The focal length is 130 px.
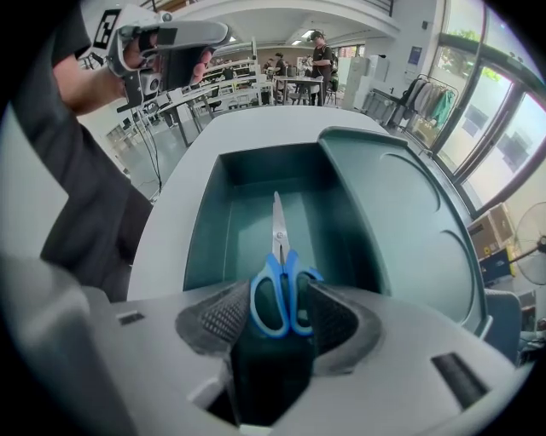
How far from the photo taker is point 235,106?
2474mm

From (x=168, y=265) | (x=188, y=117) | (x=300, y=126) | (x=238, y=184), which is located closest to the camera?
(x=168, y=265)

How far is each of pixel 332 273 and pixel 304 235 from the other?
55mm

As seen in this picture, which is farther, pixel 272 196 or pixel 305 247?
pixel 272 196

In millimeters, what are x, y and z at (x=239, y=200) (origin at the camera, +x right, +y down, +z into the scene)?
(-58, -23, 184)

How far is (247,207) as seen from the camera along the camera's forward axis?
0.584 ft

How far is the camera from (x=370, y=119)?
0.354m

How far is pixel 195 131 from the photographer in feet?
6.274

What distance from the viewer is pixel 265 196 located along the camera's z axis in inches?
7.26

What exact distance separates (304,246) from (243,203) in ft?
0.340

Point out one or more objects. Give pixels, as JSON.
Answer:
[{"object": "teal moulded box", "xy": [210, 212]}]

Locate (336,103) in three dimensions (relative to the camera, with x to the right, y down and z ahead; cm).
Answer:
(169.5, -327.6, 282.5)

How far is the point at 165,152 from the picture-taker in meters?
1.715

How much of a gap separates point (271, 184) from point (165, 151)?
2792 mm

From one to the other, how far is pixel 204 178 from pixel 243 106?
359.5 cm

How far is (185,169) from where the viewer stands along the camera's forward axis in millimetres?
222

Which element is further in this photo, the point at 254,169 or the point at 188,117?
the point at 188,117

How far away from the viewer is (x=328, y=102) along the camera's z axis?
2.798 metres
